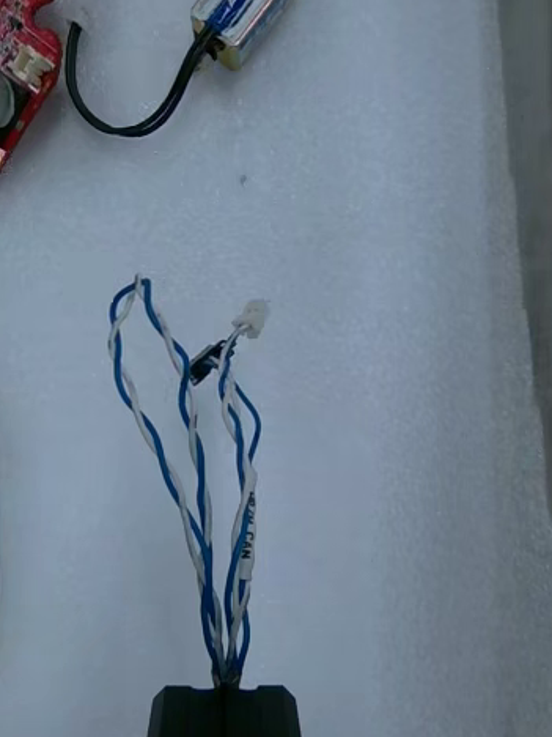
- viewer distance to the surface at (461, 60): 17.8 centimeters
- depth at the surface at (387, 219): 17.6 centimeters
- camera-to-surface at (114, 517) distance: 17.2 centimeters
